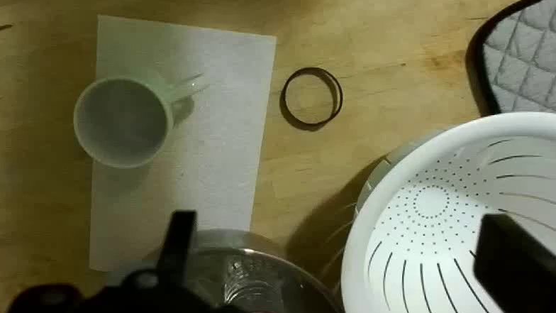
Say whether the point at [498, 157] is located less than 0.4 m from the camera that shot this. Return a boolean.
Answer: False
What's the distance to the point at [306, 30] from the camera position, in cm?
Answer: 52.5 cm.
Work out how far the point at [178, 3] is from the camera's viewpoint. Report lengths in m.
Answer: 0.503 m.
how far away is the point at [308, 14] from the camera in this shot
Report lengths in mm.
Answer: 521 mm.
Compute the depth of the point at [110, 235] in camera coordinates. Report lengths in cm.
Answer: 56.4 cm.
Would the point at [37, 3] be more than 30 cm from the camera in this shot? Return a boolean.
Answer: True
